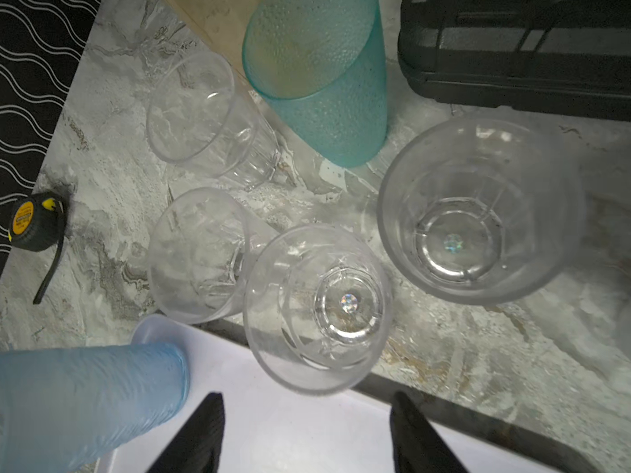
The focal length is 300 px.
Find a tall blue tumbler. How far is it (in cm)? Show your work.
Location: (322, 103)
Endpoints: (246, 74), (385, 70)
Size in the image = sqrt((385 - 246)^2 + (74 - 70)^2) = 139 px
Actual size ≈ 7.9 cm
Depth = focal length * actual size / size in the image = 300 * 7.9 / 139 = 17.1 cm
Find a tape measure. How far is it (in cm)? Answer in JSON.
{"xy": [39, 222], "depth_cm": 37.3}
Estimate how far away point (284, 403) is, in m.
0.242
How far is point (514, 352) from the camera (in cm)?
19.3
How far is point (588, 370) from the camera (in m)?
0.178
